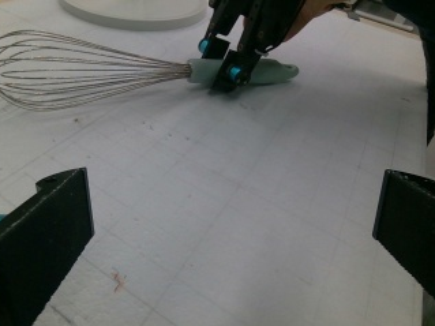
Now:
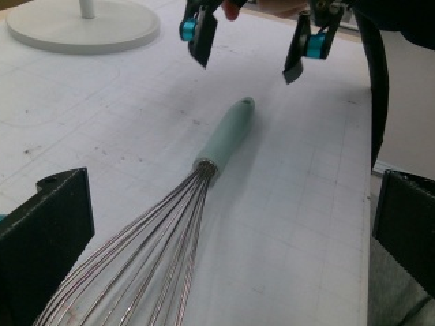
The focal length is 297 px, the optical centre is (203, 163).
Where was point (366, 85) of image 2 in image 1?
[422, 83]
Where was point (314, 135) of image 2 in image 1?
[365, 130]
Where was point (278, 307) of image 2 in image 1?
[327, 301]
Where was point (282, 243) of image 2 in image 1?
[331, 237]
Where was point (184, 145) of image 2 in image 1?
[231, 127]
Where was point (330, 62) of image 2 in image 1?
[385, 57]
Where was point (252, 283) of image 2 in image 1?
[300, 273]
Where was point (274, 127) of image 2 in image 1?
[323, 118]
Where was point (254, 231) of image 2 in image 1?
[302, 221]
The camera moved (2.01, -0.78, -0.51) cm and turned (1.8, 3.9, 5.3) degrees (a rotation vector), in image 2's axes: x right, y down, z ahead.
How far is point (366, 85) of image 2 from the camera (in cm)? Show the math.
Same point in image 1: (422, 83)
Lens distortion: small
With the camera's turn undone = (422, 83) rotated by (-1.8, -3.9, -5.3) degrees = (383, 78)
Shift in x = 383 - 366 = 17 px
Pixels from centre = 383 - 203 = 180 px
Depth = (focal length × move right - pixels from centre × move ahead) / shift = (297 × 2.01 - 180 × (-0.51)) / 17 = (596.97 - (-91.8)) / 17 = 688.77 / 17 = 40.5 cm
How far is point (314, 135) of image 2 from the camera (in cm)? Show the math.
Same point in image 1: (365, 130)
Lens distortion: small
With the camera's turn undone = (365, 130) rotated by (-1.8, -3.9, -5.3) degrees = (336, 127)
Shift in x = 336 - 314 = 22 px
Pixels from centre = 336 - 203 = 133 px
Depth = (focal length × move right - pixels from centre × move ahead) / shift = (297 × 2.01 - 133 × (-0.51)) / 22 = (596.97 - (-67.83)) / 22 = 664.8 / 22 = 30.2 cm
